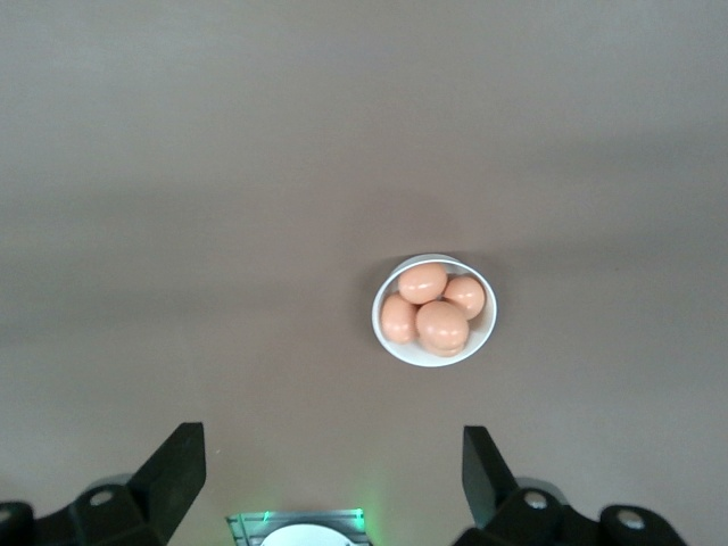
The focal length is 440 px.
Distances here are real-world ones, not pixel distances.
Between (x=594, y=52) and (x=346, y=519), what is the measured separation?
62.6cm

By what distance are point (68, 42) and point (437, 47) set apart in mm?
317

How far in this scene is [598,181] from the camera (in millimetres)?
411

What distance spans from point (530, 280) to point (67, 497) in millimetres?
685

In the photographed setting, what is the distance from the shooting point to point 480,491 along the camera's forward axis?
0.125 meters

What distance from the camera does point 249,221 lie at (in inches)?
17.26

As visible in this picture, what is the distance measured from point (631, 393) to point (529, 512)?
50.0 cm

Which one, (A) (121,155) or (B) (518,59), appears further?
(A) (121,155)

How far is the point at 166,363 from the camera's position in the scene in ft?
1.687

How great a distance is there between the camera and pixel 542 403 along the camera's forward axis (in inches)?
20.46

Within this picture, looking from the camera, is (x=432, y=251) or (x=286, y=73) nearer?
(x=286, y=73)

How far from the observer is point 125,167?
0.420 metres

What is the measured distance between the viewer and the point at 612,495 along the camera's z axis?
1.892 ft

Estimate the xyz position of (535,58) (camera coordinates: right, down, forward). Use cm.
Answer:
(14.3, -18.3, 37.0)

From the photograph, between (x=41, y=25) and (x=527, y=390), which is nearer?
(x=41, y=25)

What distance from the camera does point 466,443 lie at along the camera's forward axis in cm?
13.9

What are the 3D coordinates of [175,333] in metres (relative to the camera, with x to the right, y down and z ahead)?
(-0.216, 0.067, 0.496)

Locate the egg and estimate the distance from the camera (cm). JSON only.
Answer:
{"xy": [443, 325], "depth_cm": 39.3}
